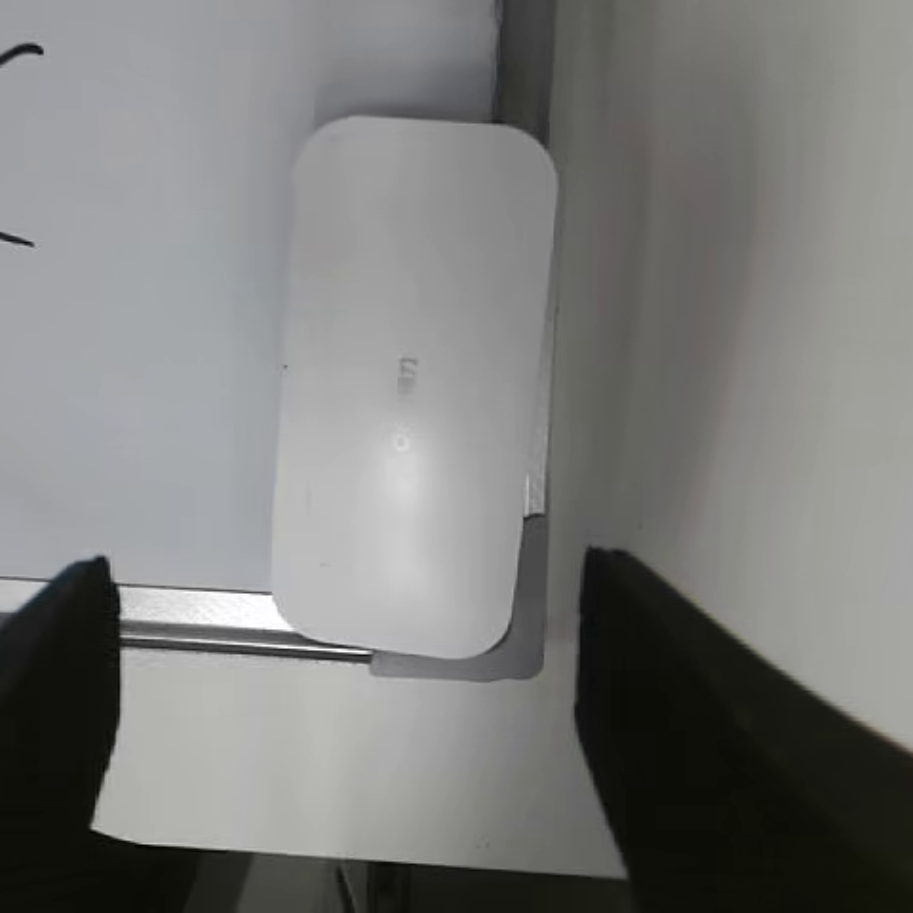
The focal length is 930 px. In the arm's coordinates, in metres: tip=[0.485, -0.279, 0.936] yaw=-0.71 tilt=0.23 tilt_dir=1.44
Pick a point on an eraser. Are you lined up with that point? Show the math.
Eraser: at (409, 381)
Spot straight below the gripper: (394, 414)
Offset right in the picture ≈ 0.003 m
Offset up in the picture ≈ 0.008 m
Picture right, in the arm's axes = (cos(yaw), sin(yaw)) = (cos(-0.71), sin(-0.71)) = (0.758, -0.652)
Picture up, in the arm's axes = (-sin(yaw), cos(yaw)) = (0.652, 0.758)
Move = offset right · picture right + offset up · picture up = 0.003 · (0.758, -0.652) + 0.008 · (0.652, 0.758) = (0.007, 0.004) m
Goal = tip + move = (0.485, -0.279) + (0.007, 0.004) = (0.492, -0.275) m
Length of the move = √(0.007² + 0.004²) = 0.008 m
Lined up (within 0.02 m)? 0.008 < 0.02, so yes
